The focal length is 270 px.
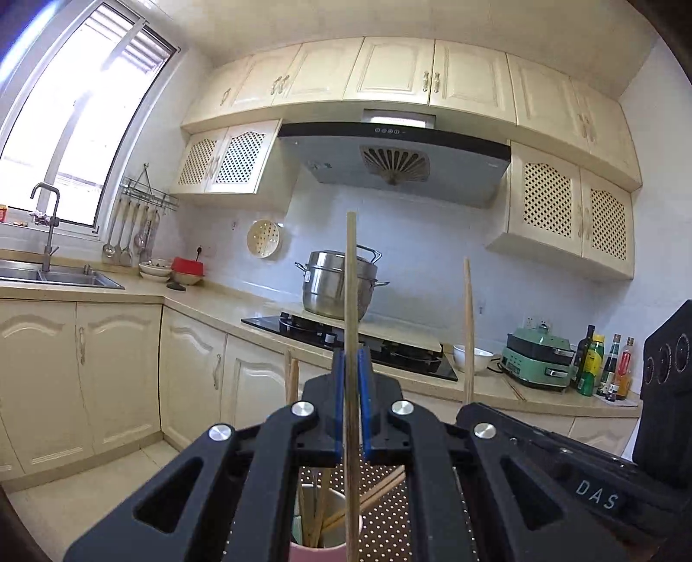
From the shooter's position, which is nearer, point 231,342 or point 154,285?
point 231,342

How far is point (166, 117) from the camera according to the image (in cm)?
108.6

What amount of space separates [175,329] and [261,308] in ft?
1.50

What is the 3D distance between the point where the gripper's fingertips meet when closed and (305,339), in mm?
774

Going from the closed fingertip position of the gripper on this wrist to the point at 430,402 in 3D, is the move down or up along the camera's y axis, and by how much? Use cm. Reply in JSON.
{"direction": "down", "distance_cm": 27.7}

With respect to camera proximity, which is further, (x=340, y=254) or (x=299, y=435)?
(x=340, y=254)

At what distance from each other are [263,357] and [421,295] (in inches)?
30.57

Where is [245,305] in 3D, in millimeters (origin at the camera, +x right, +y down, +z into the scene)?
(-508, 80, 1261)

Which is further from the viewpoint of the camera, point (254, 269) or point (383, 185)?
point (254, 269)

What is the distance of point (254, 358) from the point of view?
0.81 m

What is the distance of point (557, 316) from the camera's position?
1044 mm

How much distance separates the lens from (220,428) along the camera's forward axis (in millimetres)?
67

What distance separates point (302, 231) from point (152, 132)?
1.16 m

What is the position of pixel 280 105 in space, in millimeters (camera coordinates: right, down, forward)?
(-320, -876, 1016)

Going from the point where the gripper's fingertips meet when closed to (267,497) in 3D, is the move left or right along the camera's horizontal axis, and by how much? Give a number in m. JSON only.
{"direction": "left", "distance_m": 0.018}

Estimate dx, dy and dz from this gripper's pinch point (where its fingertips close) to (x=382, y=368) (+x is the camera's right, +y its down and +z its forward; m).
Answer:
(0.101, 0.192, 0.606)

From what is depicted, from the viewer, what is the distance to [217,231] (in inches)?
61.80

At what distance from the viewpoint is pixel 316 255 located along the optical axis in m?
1.00

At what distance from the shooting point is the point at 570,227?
0.78m

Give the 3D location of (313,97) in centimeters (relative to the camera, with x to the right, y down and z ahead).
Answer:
(-15.4, -87.2, 97.1)

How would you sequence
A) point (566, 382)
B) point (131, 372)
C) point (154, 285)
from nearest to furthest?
point (566, 382)
point (131, 372)
point (154, 285)

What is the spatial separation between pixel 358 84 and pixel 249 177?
2.243ft

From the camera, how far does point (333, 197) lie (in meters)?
1.38

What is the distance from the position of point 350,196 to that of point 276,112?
23.70 inches

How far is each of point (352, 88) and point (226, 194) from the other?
0.81m

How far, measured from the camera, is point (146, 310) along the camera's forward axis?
2.833 feet

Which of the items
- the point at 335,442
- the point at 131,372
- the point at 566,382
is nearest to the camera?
the point at 335,442
